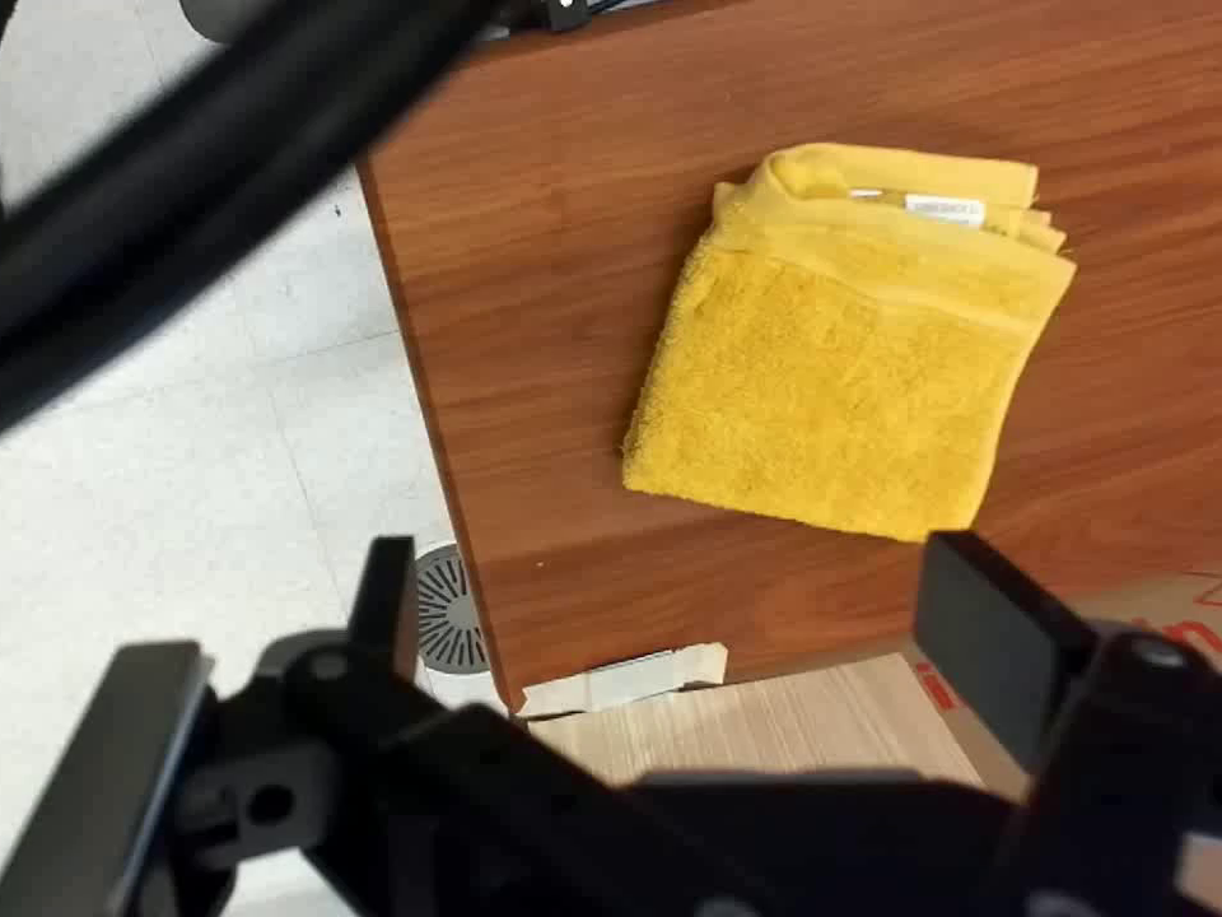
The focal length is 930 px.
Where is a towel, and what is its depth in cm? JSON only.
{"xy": [875, 275], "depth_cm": 43.3}
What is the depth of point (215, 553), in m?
1.312
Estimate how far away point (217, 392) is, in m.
1.215
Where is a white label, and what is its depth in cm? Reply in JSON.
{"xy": [960, 212], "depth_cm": 42.7}
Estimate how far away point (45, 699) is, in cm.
137.8
